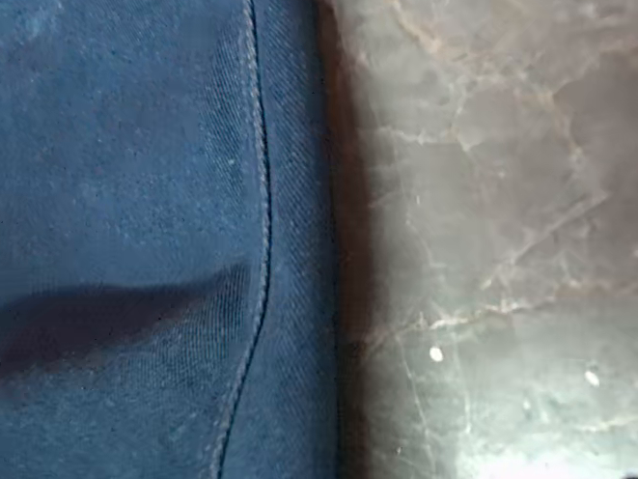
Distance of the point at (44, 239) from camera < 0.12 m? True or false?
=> false
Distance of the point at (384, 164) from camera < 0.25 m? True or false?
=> true
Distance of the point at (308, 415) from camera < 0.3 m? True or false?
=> true
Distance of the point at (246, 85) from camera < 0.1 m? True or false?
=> false
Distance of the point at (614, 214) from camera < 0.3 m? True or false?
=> true
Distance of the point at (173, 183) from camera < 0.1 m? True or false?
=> false
